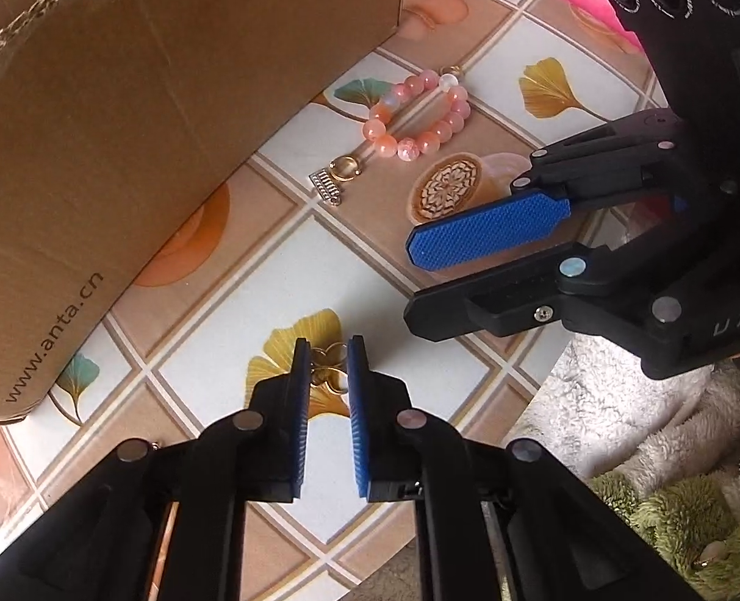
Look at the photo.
<question>How far away from the viewer does pixel (486,129) sit?
[A] 94 mm [B] 34 mm [C] 155 mm [D] 57 mm</question>
<answer>[C] 155 mm</answer>
<question>Find the distance between pixel (132,159) and the camera.
[A] 45 mm [B] 186 mm [C] 92 mm</question>
<answer>[C] 92 mm</answer>
<question>What depth does the camera see pixel (426,313) at?
[A] 226 mm [B] 36 mm [C] 123 mm [D] 67 mm</question>
<answer>[C] 123 mm</answer>
